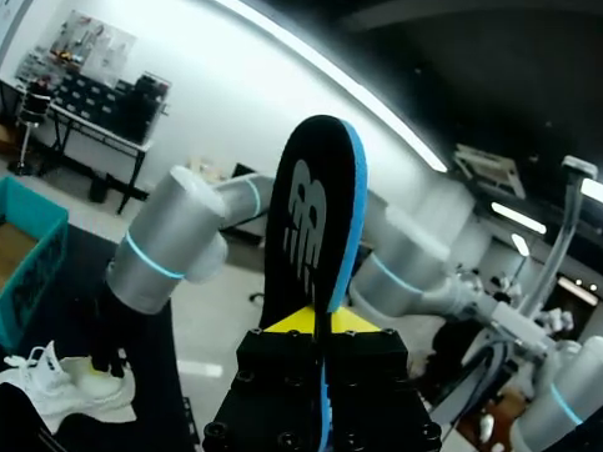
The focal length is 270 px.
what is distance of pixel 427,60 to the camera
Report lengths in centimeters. Approx. 263.6 centimeters
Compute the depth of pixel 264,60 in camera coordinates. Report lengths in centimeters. Approx. 264.5 centimeters
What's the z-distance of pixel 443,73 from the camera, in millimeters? Approx. 2669 millimeters
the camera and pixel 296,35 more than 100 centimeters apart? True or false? True
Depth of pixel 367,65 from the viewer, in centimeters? Approx. 286.6 centimeters
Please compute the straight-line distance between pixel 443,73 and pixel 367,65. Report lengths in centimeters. Approx. 104.6 centimeters
